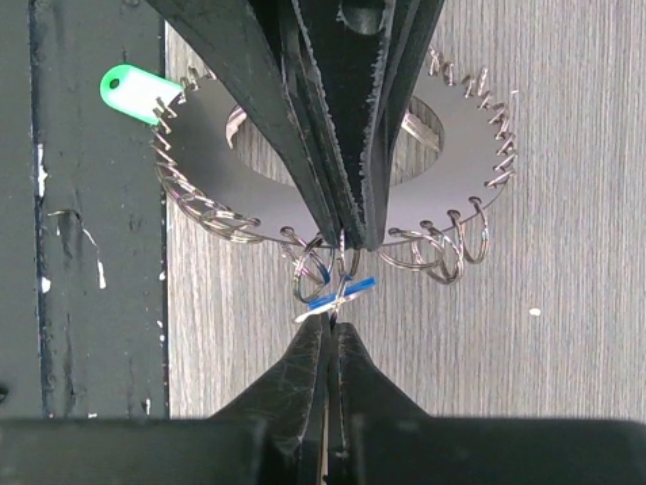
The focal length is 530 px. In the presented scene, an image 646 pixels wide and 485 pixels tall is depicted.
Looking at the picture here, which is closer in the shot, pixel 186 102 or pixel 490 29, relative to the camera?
pixel 186 102

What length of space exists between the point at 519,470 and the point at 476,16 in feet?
0.903

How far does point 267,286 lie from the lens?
267 millimetres

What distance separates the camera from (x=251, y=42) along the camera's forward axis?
0.097 m

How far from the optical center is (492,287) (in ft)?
0.894

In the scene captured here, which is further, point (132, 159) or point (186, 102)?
point (132, 159)

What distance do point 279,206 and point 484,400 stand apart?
167mm

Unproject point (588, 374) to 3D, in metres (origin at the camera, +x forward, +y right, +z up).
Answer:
(0.277, 0.143, -0.071)

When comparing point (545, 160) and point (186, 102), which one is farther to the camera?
point (545, 160)

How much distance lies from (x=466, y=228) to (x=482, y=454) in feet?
0.815

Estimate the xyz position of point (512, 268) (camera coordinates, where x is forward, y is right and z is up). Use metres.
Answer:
(0.273, 0.099, -0.014)

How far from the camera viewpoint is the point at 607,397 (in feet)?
0.911

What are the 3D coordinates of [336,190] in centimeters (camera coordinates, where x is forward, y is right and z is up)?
(13.0, 0.3, 1.3)

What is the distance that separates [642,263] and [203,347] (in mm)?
234

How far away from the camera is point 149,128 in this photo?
0.261 m

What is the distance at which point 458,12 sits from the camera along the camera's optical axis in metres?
0.266

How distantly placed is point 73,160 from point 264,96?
0.186 metres

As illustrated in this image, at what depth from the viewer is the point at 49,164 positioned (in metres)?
0.259

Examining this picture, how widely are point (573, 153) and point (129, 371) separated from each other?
25.2 centimetres

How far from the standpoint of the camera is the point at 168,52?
26.0 centimetres

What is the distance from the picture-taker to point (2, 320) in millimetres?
258
